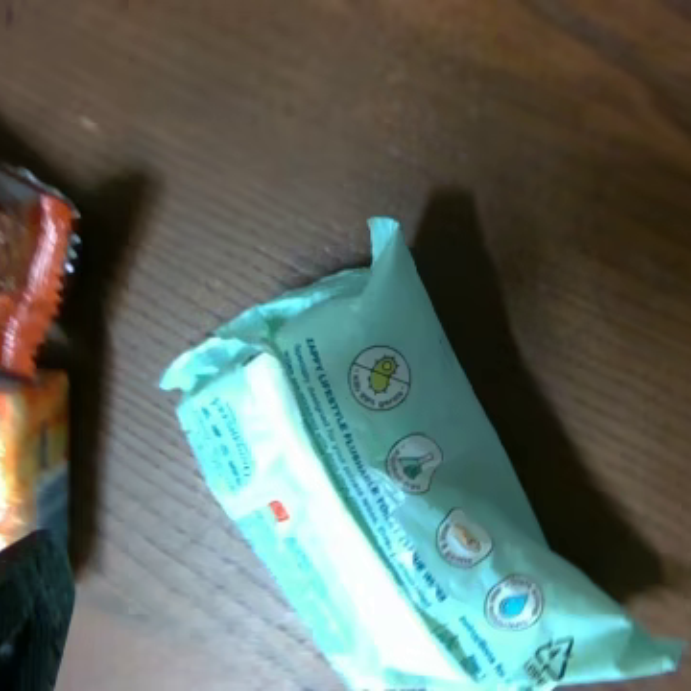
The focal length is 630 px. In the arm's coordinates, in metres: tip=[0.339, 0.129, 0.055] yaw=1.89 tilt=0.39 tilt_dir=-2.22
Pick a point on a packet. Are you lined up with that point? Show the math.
Packet: at (359, 473)
Going straight down, the gripper lands at: (403, 501)
Gap right in the picture: about -0.009 m
Gap up in the picture: about 0.005 m
Picture right, in the arm's axes = (cos(yaw), sin(yaw)) = (cos(1.89), sin(1.89)) = (-0.314, 0.949)
Picture up, in the arm's axes = (-sin(yaw), cos(yaw)) = (-0.949, -0.314)
Move = gap right * picture right + gap up * picture up = -0.009 * (-0.314, 0.949) + 0.005 * (-0.949, -0.314) = (-0.002, -0.010) m
Target = tip + move = (0.339, 0.129) + (-0.002, -0.010) = (0.337, 0.119) m
Length of the move = sqrt((-0.002)^2 + (-0.010)^2) = 0.010 m
Lined up (within 0.02 m)? 0.010 < 0.02, so yes
